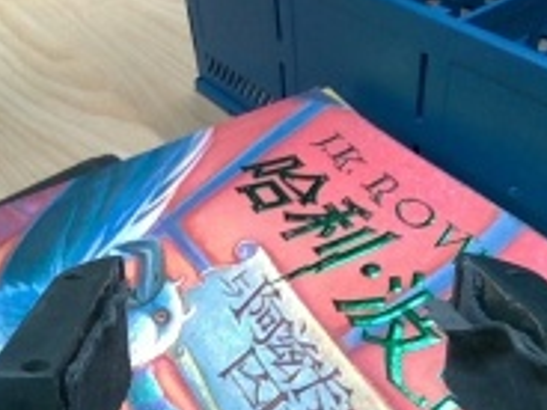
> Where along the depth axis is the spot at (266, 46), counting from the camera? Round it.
29 cm
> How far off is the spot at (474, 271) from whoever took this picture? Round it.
9 cm
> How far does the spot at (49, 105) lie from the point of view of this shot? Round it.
37 cm
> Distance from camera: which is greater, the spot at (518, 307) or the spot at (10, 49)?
the spot at (10, 49)
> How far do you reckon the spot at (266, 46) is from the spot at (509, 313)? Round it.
23 cm
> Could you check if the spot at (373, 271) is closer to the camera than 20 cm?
yes
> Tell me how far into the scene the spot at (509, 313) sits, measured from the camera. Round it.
8 cm
